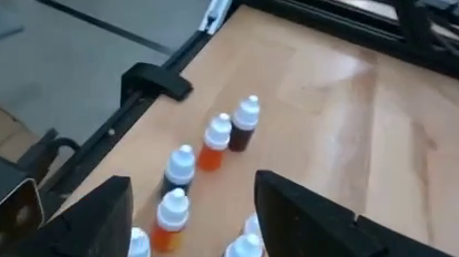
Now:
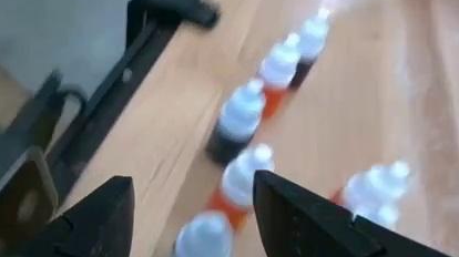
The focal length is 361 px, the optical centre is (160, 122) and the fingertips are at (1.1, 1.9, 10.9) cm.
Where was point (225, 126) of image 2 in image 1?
[171, 174]
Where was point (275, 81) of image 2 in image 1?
[214, 144]
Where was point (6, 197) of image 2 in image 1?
[9, 207]
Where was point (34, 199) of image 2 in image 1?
[28, 213]
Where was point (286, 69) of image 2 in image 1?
[223, 135]
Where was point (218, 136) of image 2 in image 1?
[166, 181]
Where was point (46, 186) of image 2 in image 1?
[36, 205]
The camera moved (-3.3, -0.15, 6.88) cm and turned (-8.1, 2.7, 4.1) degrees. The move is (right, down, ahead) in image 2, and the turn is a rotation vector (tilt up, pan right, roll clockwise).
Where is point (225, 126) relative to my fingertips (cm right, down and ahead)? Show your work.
Match in image 1: (171, 174)
Lens distortion: small
With the camera's turn undone = (171, 174) rotated by (8.1, -2.7, -4.1) degrees = (156, 122)
Shift in x = 156 - 225 = -69 px
Pixels from centre = 156 - 160 = -4 px
Depth = (focal length * move right - pixels from centre * move ahead) / shift = (361 * (-3.3) - (-4) * 6.88) / (-69) = (-1191.3 - (-27.52)) / (-69) = -1163.78 / (-69) = 16.9 cm
Right of the camera = (x - centre x) * depth / focal length = (225 - 160) * 16.9 / 361 = 3.0 cm
Down from the camera = (y - centre y) * depth / focal length = (126 - 122) * 16.9 / 361 = 0.2 cm
From the fingertips = (right, down, depth) - fingertips = (3.0, 0.2, 16.9) - (1.1, 1.9, 10.9) = (1.9, -1.7, 6.0) cm
Would closing now pinch that exact spot? no
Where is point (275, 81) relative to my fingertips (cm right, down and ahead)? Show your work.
Match in image 1: (214, 144)
Lens distortion: small
With the camera's turn undone = (214, 144) rotated by (8.1, -2.7, -4.1) degrees = (196, 90)
Shift in x = 196 - 275 = -79 px
Pixels from centre = 196 - 160 = 36 px
Depth = (focal length * move right - pixels from centre * move ahead) / shift = (361 * (-3.3) - 36 * 6.88) / (-79) = (-1191.3 - 247.68) / (-79) = -1438.98 / (-79) = 18.2 cm
Right of the camera = (x - centre x) * depth / focal length = (275 - 160) * 18.2 / 361 = 5.8 cm
Down from the camera = (y - centre y) * depth / focal length = (81 - 122) * 18.2 / 361 = -2.1 cm
From the fingertips = (right, down, depth) - fingertips = (5.8, -2.1, 18.2) - (1.1, 1.9, 10.9) = (4.7, -4.0, 7.3) cm
Would closing now pinch that exact spot? no
